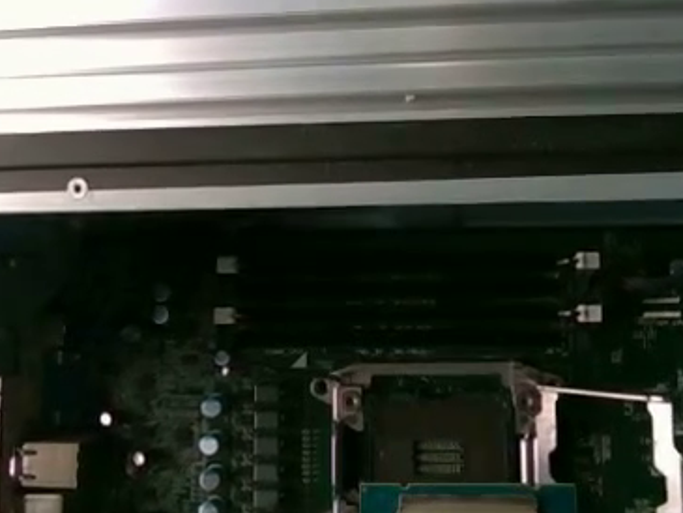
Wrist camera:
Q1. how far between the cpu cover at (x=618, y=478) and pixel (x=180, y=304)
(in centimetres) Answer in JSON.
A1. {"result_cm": 19.2}

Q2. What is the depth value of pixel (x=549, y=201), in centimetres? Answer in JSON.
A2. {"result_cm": 15.6}

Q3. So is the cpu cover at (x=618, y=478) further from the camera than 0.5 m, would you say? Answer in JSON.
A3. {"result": false}

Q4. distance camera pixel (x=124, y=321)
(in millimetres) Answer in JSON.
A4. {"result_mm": 322}

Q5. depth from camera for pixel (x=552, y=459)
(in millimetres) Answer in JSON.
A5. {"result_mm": 289}

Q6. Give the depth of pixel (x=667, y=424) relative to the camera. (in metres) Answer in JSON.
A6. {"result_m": 0.241}

